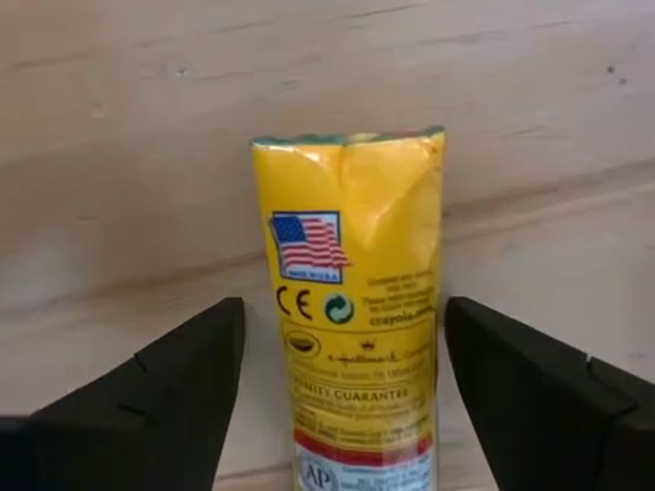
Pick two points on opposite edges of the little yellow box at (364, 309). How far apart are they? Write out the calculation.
Real size ~ 3.1 cm
Edges: (277, 309), (438, 309)
Size in the image = 438 - 277 = 161 px
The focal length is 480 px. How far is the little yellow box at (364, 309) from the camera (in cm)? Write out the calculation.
Depth = focal length * real size / size in the image = 480 * 3.1 / 161 = 9.2 cm
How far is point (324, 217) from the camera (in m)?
0.083
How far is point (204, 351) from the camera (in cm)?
7.6
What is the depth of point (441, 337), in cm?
11.3
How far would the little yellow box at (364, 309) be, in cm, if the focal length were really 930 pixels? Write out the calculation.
Depth = focal length * real size / size in the image = 930 * 3.1 / 161 = 17.9 cm
